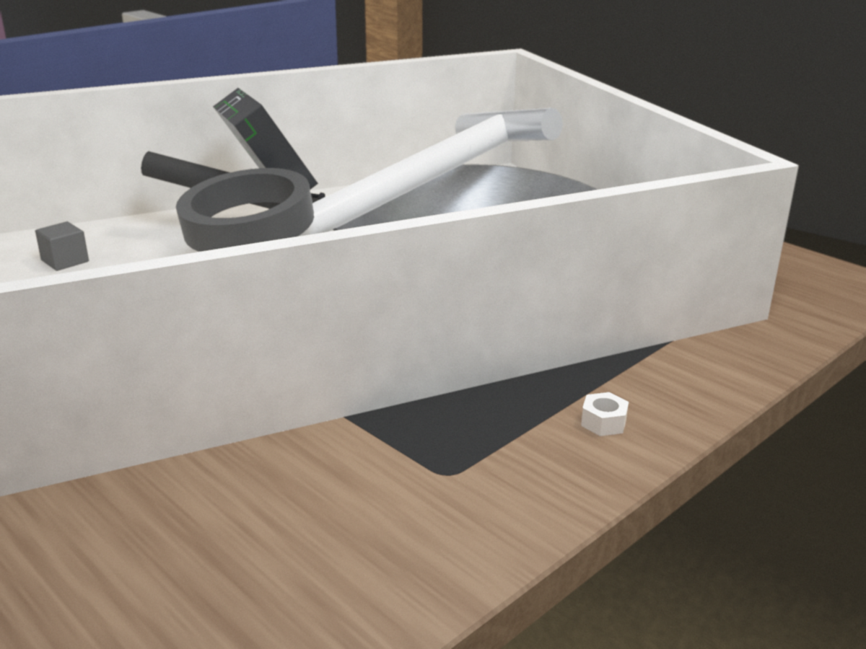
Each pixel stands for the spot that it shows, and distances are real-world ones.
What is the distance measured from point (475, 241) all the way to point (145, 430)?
22.1 cm

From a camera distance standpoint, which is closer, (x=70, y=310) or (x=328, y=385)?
(x=70, y=310)

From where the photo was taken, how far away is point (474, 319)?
595 millimetres

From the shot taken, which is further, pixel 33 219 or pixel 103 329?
pixel 33 219

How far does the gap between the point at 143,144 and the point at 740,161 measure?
512 millimetres

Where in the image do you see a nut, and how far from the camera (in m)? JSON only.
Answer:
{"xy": [604, 414], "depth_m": 0.567}

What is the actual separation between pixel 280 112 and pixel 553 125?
0.858ft

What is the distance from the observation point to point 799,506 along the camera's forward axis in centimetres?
176.5

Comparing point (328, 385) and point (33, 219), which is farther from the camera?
point (33, 219)

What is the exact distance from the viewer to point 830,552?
165.4 cm

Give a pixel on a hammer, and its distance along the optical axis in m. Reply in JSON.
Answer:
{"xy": [435, 162], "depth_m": 0.779}

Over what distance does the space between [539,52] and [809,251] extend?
8.443 feet

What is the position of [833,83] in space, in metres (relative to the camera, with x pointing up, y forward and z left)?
(0.700, 2.733, -1.163)

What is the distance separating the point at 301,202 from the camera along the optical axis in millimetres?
674

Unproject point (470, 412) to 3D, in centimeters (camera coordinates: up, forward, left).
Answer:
(-5.5, 59.2, -2.4)

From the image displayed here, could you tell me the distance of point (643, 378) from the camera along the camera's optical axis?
24.79 inches

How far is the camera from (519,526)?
1.631ft

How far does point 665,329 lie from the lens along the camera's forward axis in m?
0.667

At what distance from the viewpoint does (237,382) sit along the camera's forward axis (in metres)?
0.545
